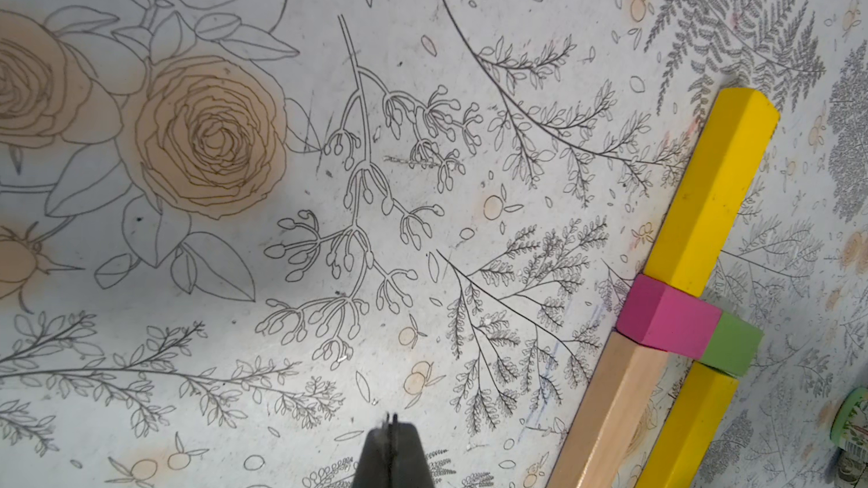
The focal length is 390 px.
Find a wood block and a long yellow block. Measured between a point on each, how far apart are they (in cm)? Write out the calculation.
Wood block: at (628, 369), depth: about 19.2 cm
Long yellow block: at (741, 124), depth: about 17.9 cm
Gap in the image plane: about 11.7 cm
Depth gap = 19.2 - 17.9 = 1.3 cm
Distance = sqrt(gap in the image plane^2 + depth gap^2) = sqrt(11.7^2 + 1.3^2) = 11.8 cm
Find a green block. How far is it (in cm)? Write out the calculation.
Position in the image: (729, 354)
Edges: (721, 370), (744, 322)
Size in pixels = sqrt((744 - 721)^2 + (370 - 322)^2) = 53 px
Actual size: about 3.0 cm
Distance = focal length * actual size / size in pixels = 390 * 3.0 / 53 = 22.1 cm
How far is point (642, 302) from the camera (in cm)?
19.4
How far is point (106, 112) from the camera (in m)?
0.09
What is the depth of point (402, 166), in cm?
12.8
